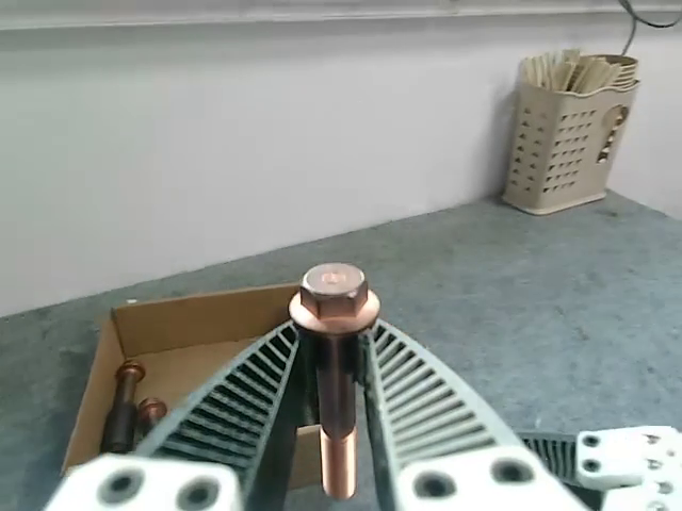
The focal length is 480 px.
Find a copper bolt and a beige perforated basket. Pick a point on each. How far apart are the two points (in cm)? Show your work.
Copper bolt: pixel (336, 395), depth ≈ 12.1 cm
Beige perforated basket: pixel (570, 132), depth ≈ 58.5 cm
Gap in the image plane ≈ 33.5 cm
Depth gap = 58.5 − 12.1 = 46.4 cm
Distance = √(gap in the image plane² + depth gap²) = √(33.5² + 46.4²) = 57.2 cm
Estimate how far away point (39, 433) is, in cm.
33.2
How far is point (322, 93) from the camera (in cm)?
48.6
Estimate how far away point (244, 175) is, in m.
0.489
